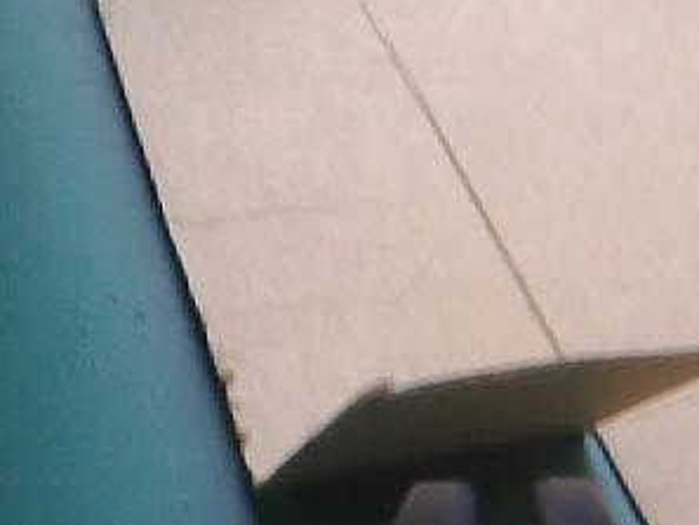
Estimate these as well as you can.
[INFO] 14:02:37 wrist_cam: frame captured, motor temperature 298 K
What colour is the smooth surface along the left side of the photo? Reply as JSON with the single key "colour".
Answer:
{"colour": "teal"}
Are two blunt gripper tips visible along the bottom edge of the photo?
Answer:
Yes, two blunt gripper tips are visible there.
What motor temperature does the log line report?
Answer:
The log line reports a motor temperature of 298 K.
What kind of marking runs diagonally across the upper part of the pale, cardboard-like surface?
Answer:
A thin, dark straight line runs across it.
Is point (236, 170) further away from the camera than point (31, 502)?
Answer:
Yes.
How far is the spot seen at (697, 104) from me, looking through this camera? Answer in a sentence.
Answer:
It's 41.0 cm away.
